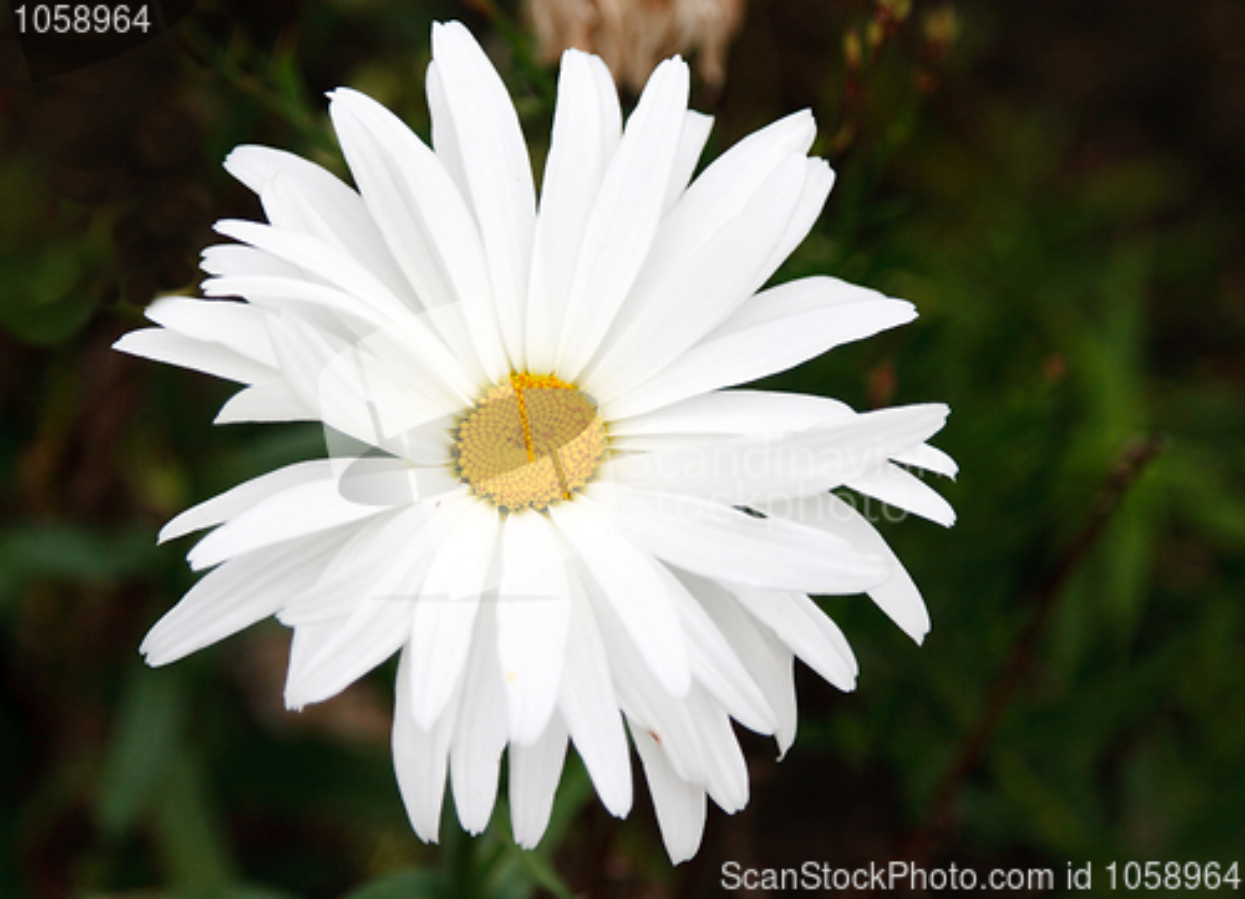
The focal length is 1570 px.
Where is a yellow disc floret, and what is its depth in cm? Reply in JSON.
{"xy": [529, 442], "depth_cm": 19.2}
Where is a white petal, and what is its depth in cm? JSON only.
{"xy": [491, 170], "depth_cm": 18.3}
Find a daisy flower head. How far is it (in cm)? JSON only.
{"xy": [544, 442], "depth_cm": 19.3}
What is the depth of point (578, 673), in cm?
17.3
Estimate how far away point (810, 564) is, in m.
0.17
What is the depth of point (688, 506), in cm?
17.8
